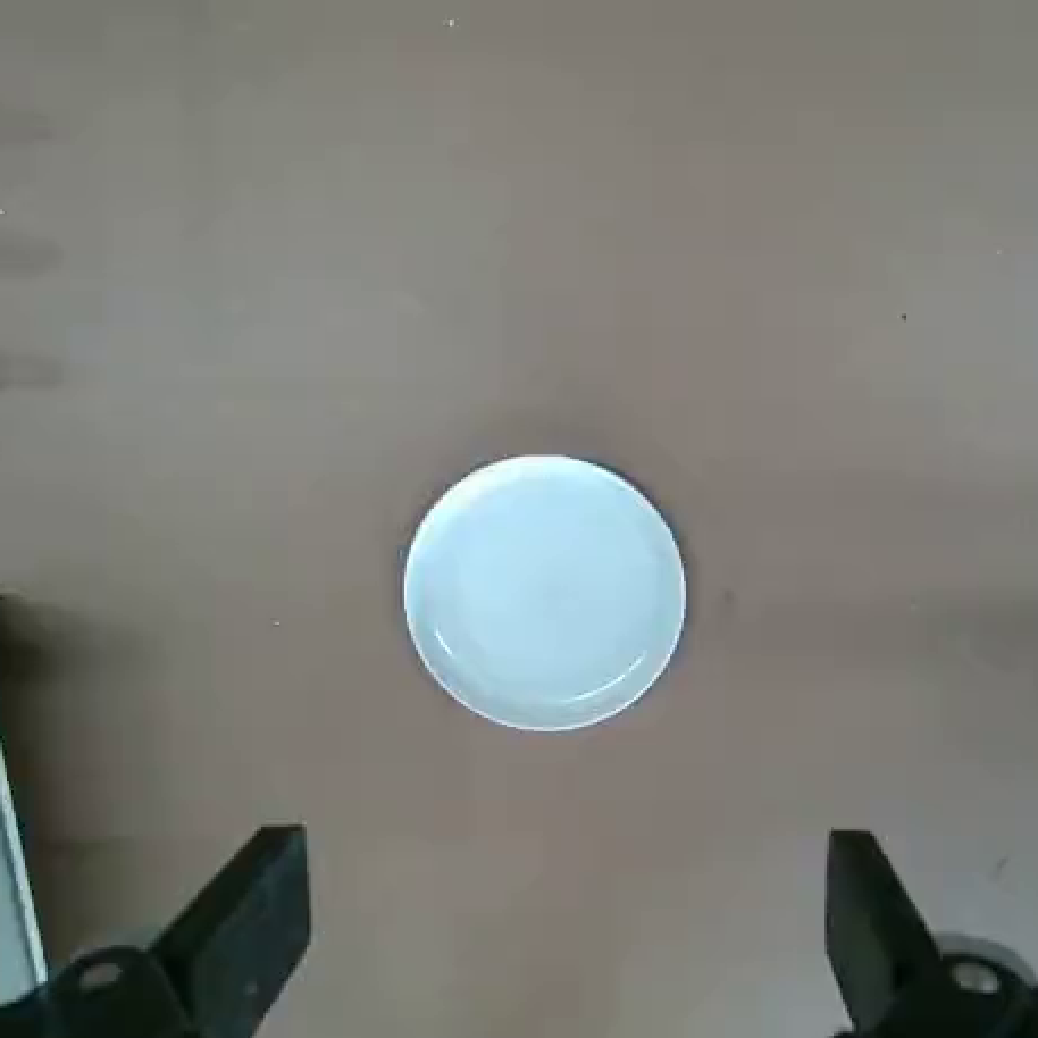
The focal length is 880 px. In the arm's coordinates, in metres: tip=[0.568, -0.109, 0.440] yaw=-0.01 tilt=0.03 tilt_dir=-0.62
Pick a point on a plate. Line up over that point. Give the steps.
Plate: at (541, 573)
Where the gripper would land: (603, 542)
Gap right in the picture ≈ -0.041 m
Gap up in the picture ≈ -0.020 m
Picture right, in the arm's axes = (cos(yaw), sin(yaw)) = (cos(-0.01), sin(-0.01)) = (1.000, -0.010)
Picture up, in the arm's axes = (-sin(yaw), cos(yaw)) = (0.010, 1.000)
Move = gap right × picture right + gap up × picture up = -0.041 × (1.000, -0.010) + (-0.020) × (0.010, 1.000) = (-0.041, -0.020) m
Goal = tip + move = (0.568, -0.109) + (-0.041, -0.020) = (0.527, -0.129) m
Distance to move = √((-0.041)² + (-0.020)²) = 0.046 m
Already lined up (within 0.02 m)? 0.046 ≥ 0.02, so no
